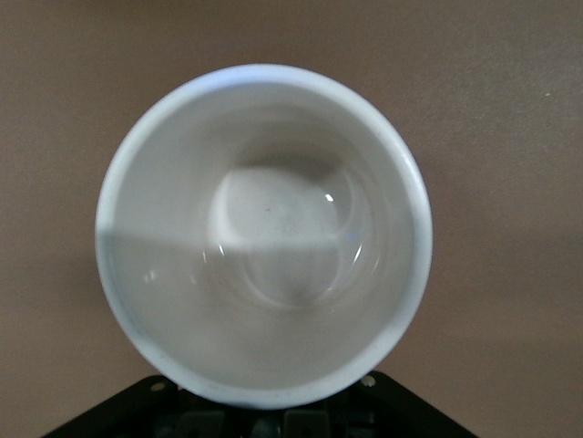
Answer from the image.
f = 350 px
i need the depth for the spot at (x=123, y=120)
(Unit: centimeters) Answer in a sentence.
From the viewpoint of this photo, the spot at (x=123, y=120) is 19.7 cm away.

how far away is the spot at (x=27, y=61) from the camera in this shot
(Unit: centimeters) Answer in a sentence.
From where the picture was taken, the spot at (x=27, y=61) is about 20.2 cm away.

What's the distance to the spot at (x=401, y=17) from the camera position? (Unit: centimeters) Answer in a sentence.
The spot at (x=401, y=17) sits 17.2 cm from the camera.

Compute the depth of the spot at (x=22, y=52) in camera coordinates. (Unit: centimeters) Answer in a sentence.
The estimated depth of the spot at (x=22, y=52) from the camera is 20.1 cm.

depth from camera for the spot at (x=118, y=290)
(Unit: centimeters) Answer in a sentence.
The depth of the spot at (x=118, y=290) is 10.2 cm.

